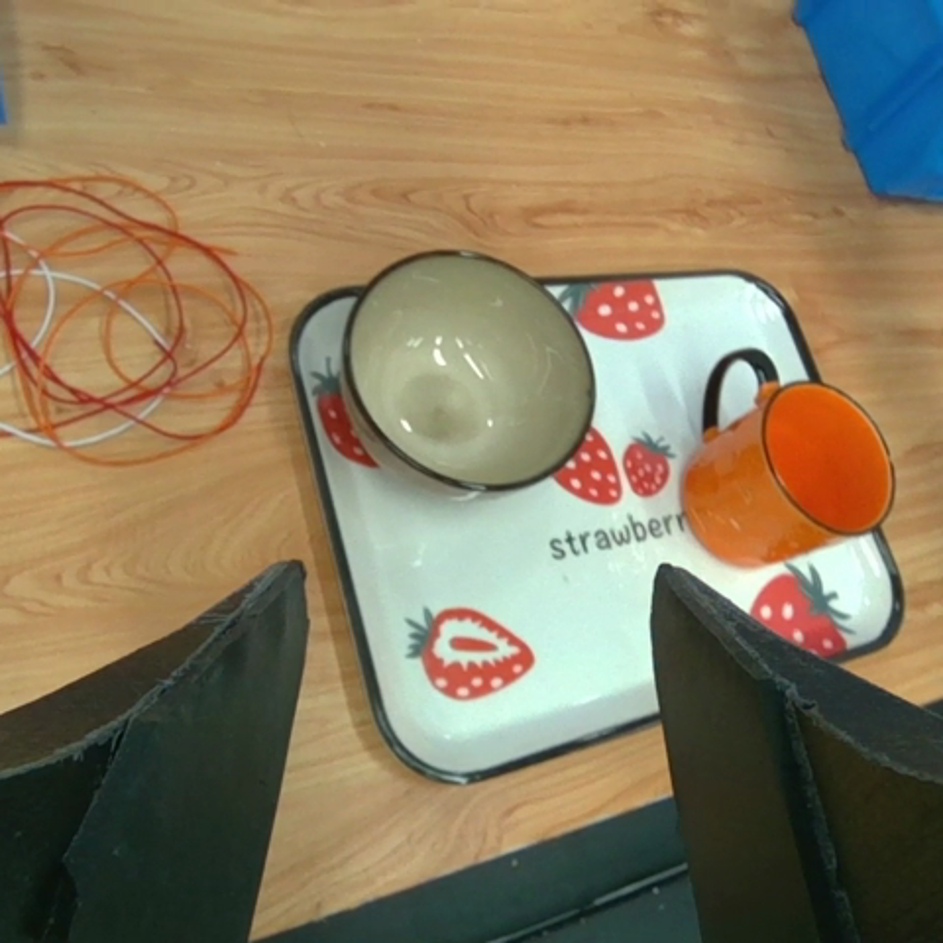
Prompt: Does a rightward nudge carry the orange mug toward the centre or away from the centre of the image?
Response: away from the centre

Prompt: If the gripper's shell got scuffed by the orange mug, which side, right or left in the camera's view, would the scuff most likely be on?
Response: right

